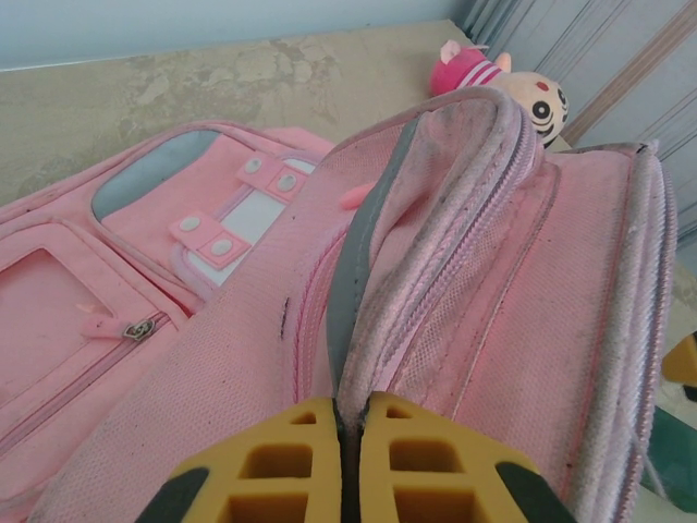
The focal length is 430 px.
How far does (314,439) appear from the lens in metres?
0.071

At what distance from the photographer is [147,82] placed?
1.446 feet

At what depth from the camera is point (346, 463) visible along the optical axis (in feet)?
0.245

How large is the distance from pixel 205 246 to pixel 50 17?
1.036ft

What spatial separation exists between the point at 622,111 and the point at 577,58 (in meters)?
0.109

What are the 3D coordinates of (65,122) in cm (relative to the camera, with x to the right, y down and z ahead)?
(-25.5, -12.7, 38.6)

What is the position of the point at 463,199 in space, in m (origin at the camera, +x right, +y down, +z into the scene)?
(0.029, -0.015, 0.104)

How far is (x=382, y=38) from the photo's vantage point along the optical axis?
0.623m

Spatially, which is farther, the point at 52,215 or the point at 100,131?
the point at 100,131

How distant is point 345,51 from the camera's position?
577mm

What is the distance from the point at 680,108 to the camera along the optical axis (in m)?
0.573

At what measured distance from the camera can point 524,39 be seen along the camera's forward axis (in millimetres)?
711

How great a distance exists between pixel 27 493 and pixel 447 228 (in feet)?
0.735

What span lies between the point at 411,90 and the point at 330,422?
0.574 metres

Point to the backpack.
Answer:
[457, 218]

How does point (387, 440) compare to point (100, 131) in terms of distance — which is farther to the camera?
point (100, 131)

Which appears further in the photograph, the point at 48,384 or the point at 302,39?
the point at 302,39

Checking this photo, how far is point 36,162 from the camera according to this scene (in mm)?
358
